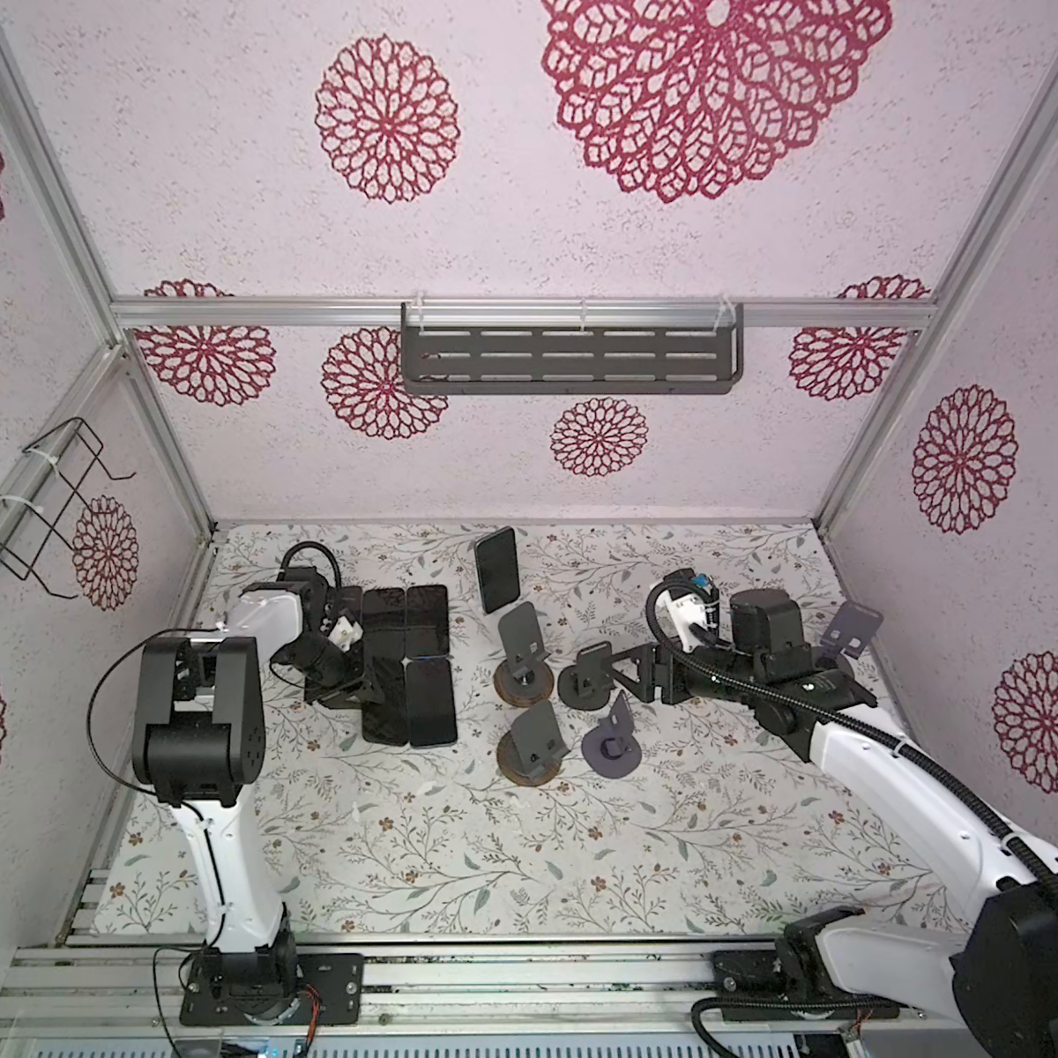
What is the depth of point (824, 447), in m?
1.167
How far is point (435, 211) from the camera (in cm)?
85.8
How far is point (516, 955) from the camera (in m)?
0.786
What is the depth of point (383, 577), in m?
1.166
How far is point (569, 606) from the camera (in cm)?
111.7
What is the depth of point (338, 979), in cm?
75.6
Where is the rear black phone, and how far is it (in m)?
(496, 557), 1.005 m
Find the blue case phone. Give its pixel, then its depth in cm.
(426, 616), 110.1 cm
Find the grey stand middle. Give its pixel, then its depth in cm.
(587, 685), 96.3 cm
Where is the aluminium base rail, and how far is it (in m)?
(48, 989), 0.767 m
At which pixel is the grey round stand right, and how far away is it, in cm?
(848, 631), 98.2 cm
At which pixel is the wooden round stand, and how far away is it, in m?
(532, 751), 0.875 m
